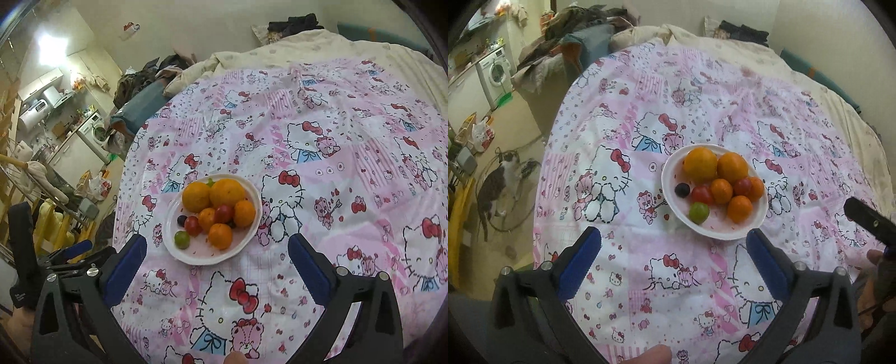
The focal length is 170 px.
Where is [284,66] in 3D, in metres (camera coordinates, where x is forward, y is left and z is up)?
(0.639, -0.322, 0.577)

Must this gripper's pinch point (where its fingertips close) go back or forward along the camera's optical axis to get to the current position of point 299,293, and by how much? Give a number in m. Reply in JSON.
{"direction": "forward", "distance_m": 0.045}

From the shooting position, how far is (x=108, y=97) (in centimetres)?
236.9

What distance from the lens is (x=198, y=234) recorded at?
32.0cm

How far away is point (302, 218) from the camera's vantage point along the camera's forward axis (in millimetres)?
240

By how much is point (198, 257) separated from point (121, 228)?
299 mm

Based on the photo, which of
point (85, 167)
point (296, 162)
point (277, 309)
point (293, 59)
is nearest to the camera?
point (277, 309)

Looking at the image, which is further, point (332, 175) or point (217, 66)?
point (217, 66)

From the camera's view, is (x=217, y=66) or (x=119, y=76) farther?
(x=119, y=76)

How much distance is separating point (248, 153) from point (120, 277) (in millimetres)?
362

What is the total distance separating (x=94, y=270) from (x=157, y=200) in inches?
14.09

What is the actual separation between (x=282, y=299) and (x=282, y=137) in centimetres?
33.4

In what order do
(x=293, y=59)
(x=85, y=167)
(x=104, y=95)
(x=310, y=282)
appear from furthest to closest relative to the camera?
1. (x=104, y=95)
2. (x=85, y=167)
3. (x=293, y=59)
4. (x=310, y=282)

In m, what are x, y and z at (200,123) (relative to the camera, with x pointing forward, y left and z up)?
(0.569, 0.058, 0.216)

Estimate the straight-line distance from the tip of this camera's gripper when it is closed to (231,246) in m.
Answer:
0.153

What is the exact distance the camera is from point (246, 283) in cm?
22.6

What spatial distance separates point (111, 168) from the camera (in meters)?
2.220

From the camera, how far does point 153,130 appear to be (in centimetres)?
57.0

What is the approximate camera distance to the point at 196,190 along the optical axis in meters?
0.326

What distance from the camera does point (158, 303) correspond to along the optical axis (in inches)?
9.68

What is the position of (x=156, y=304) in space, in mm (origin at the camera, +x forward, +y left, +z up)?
(245, 109, -214)

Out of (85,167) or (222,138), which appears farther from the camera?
(85,167)

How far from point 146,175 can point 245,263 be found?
0.373 m

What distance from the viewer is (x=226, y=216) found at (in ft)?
0.909

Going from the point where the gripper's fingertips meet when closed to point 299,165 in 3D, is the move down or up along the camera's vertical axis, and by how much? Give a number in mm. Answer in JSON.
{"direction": "up", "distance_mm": 75}

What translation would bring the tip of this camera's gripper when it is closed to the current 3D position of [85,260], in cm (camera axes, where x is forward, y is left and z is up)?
(0.4, 14.3, -4.3)

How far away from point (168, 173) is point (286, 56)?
3.172 ft
